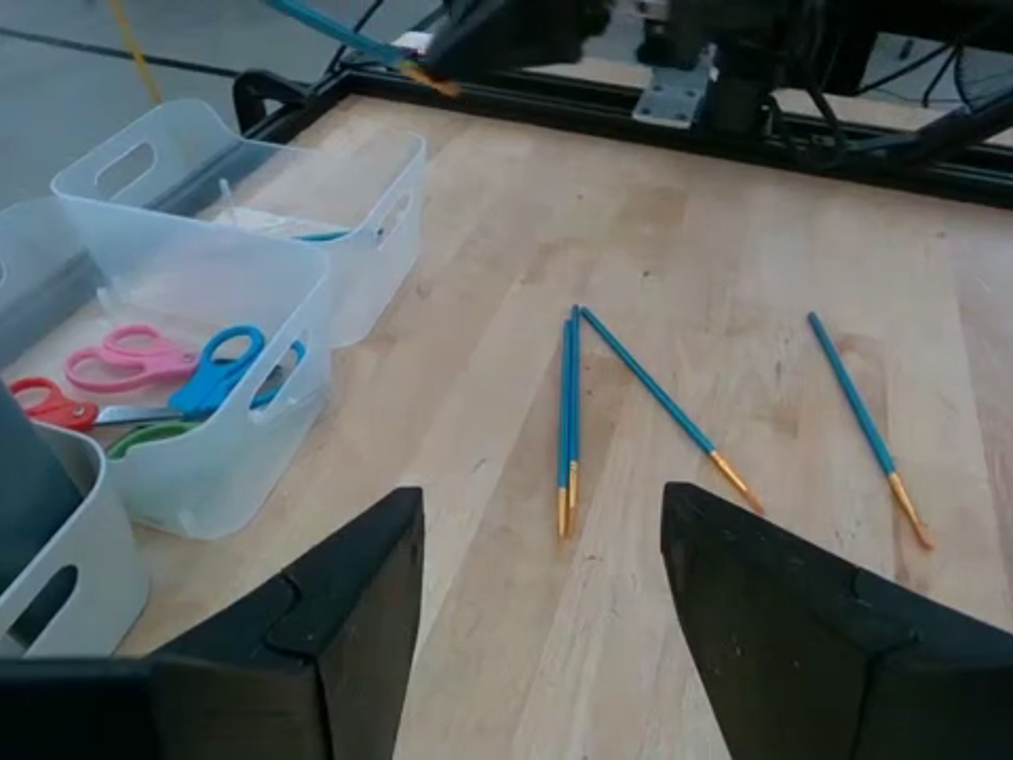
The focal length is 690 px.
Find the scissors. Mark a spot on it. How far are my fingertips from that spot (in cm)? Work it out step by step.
Where the fingertips would meet: at (537, 506), depth ≈ 11.0 cm
Scissors: at (157, 359), depth ≈ 39.0 cm
Forward = object depth − fingertip depth = 39.0 − 11.0 = 28.0 cm
Right of the fingertips ≈ -19.1 cm
Down from the fingertips ≈ -3.4 cm
Total distance = √(forward² + right² + down²) = √(28.0² + (-19.1)² + (-3.4)²) = 34.1 cm
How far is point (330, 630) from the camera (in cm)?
6.3
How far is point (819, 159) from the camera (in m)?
0.556
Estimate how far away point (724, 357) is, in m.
0.411
